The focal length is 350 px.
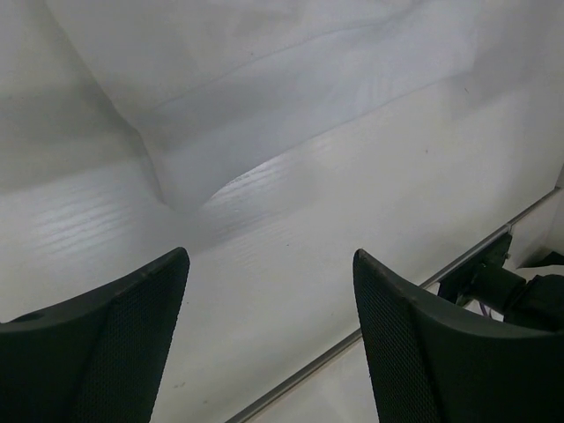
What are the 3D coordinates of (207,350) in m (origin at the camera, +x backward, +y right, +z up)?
(-0.271, -0.058, -0.106)

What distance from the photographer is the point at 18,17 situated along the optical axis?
0.136m

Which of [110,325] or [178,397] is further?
[178,397]

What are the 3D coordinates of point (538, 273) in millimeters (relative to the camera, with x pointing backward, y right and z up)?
(-641, 481, -110)

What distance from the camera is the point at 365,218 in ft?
1.061

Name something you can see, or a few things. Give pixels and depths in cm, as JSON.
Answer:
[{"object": "clothing", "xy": [264, 79], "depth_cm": 20.7}]

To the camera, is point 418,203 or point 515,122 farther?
point 515,122

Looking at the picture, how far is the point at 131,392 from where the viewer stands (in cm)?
9.6

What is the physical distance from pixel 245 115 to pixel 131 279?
0.436 feet

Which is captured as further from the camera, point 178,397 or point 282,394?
point 282,394

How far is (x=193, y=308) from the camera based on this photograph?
246 millimetres

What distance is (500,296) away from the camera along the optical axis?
483 mm

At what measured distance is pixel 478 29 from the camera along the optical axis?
0.310 metres

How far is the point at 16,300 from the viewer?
17.6 centimetres

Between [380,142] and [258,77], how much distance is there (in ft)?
0.436

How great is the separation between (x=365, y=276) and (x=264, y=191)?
5.05 inches

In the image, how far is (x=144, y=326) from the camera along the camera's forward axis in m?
0.104

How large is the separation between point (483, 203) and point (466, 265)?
94 mm
